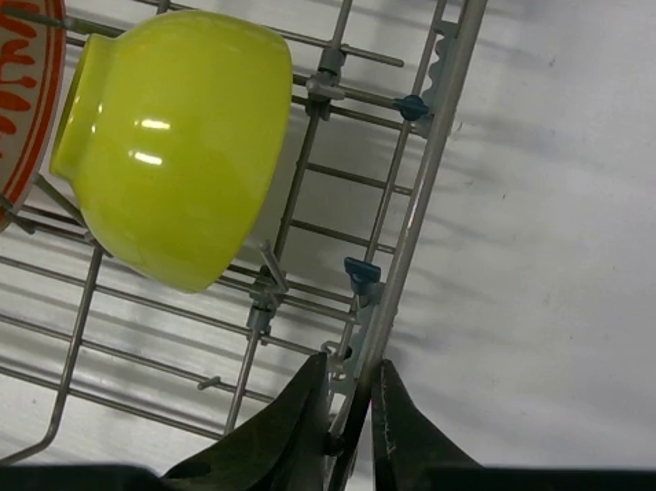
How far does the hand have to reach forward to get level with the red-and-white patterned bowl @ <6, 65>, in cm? Around 16.2 cm forward.
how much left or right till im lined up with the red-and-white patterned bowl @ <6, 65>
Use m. 0.166 m to the left.
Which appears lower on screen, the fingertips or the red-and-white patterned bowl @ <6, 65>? In the picture, the fingertips appear lower than the red-and-white patterned bowl @ <6, 65>.
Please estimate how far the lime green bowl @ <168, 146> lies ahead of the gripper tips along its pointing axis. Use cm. The lime green bowl @ <168, 146> is 6.9 cm ahead.
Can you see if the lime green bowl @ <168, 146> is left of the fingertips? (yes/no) yes
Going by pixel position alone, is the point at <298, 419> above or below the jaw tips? In the picture, the point at <298, 419> is below the jaw tips.
